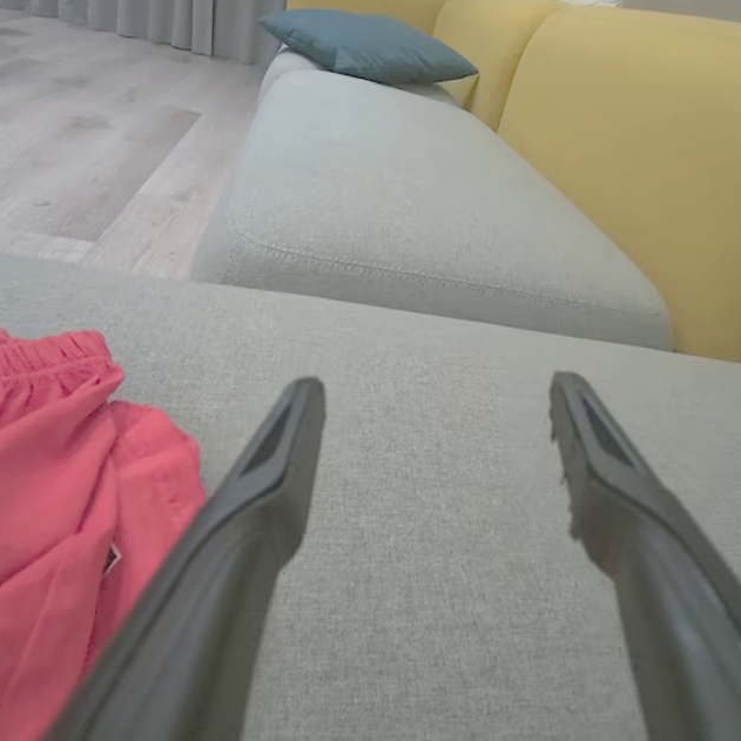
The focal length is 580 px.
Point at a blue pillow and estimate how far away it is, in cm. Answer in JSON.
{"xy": [363, 46], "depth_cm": 150.8}
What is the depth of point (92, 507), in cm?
18.0
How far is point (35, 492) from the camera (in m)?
0.171
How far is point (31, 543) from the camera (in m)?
0.156
